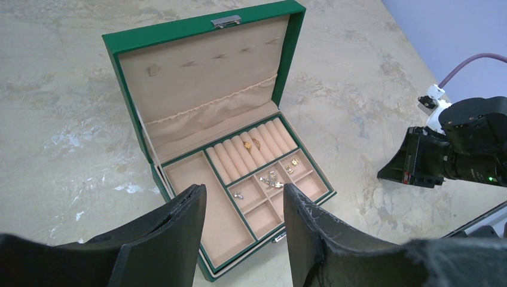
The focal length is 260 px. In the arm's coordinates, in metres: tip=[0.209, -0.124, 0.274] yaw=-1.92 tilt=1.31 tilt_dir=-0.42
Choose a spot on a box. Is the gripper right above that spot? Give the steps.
Box: pixel (201, 66)
Going straight down, the gripper lands at: (202, 241)
Error right in the picture ≈ -0.032 m
Error up in the picture ≈ 0.173 m
Picture right, in the arm's axes = (cos(yaw), sin(yaw)) = (cos(-1.92), sin(-1.92)) = (-0.342, -0.940)
Picture up, in the arm's axes = (-sin(yaw), cos(yaw)) = (0.940, -0.342)
Move = error right · picture right + error up · picture up = -0.032 · (-0.342, -0.940) + 0.173 · (0.940, -0.342) = (0.174, -0.029) m
Target = tip + move = (0.209, -0.124) + (0.174, -0.029) = (0.383, -0.153) m
Length of the move = √(0.174² + (-0.029)²) = 0.176 m
Lined up (within 0.02 m)? 0.176 ≥ 0.02, so no
